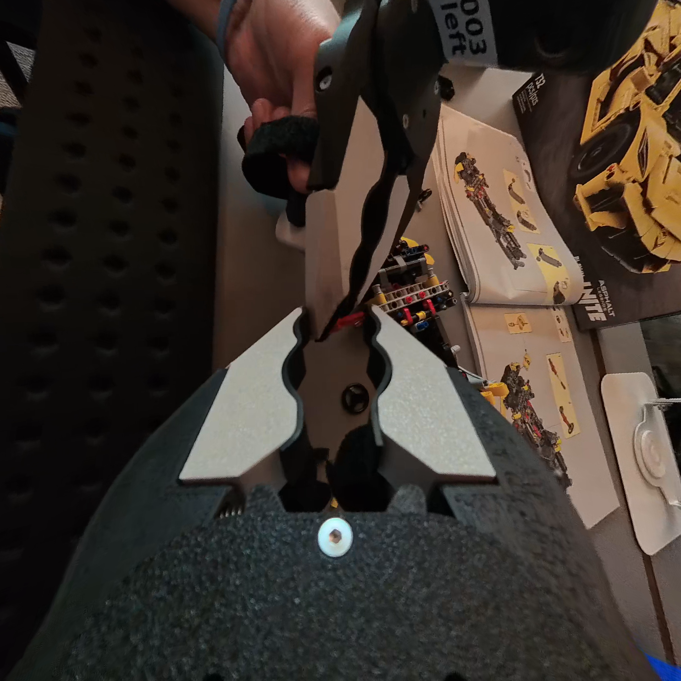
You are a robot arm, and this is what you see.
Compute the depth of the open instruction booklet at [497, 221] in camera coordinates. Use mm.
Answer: 356 millimetres
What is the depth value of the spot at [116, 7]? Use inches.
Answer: 7.3 inches
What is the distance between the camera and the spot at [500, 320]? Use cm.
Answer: 31.9 centimetres
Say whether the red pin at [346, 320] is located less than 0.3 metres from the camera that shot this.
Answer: yes
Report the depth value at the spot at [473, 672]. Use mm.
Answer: 37 millimetres
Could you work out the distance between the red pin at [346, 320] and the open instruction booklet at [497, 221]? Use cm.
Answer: 32.1 centimetres
